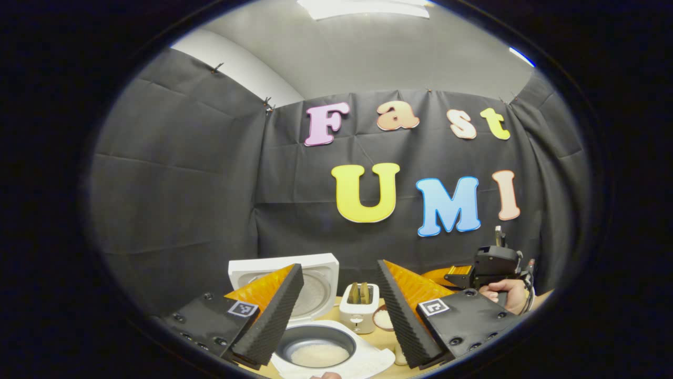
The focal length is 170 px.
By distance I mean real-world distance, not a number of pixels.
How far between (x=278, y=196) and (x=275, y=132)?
1.798 ft

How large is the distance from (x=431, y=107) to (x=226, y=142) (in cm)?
130.6

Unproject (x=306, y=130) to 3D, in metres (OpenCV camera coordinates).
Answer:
(-0.208, -0.464, 1.049)

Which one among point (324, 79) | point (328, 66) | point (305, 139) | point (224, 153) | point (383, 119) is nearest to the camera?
point (224, 153)

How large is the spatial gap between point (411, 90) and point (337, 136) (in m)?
0.676

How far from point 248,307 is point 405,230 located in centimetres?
81.9

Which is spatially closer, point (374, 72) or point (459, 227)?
point (459, 227)

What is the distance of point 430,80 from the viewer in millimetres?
1654

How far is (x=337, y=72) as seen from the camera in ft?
6.048

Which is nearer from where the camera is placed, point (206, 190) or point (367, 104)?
point (206, 190)

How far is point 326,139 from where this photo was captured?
1.004 m

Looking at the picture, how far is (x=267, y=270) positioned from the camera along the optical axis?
11.06 inches

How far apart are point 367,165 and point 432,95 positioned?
760 millimetres

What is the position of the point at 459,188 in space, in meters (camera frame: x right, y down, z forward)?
(0.623, -0.018, 0.699)

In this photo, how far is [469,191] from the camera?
67.5 centimetres

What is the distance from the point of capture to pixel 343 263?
0.815 metres

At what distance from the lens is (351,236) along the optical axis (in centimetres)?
84.0

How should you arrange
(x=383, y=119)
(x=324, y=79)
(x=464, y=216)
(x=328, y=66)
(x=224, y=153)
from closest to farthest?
(x=464, y=216), (x=224, y=153), (x=383, y=119), (x=328, y=66), (x=324, y=79)

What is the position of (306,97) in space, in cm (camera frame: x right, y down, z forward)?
(-54.0, -187.3, 247.0)

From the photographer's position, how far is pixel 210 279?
1.845 feet

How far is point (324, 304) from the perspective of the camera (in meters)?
0.393

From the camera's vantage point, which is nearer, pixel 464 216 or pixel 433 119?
pixel 464 216

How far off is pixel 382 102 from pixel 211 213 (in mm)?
1278
